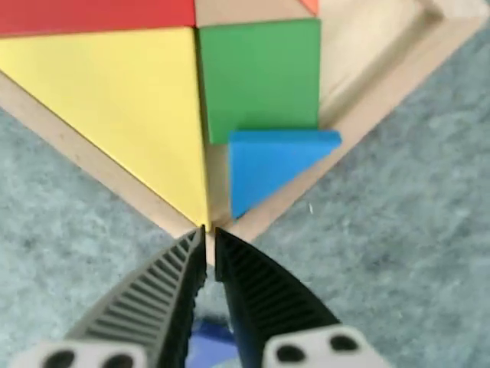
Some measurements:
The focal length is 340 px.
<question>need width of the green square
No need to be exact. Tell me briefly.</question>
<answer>Somewhere near 0.04 m.</answer>
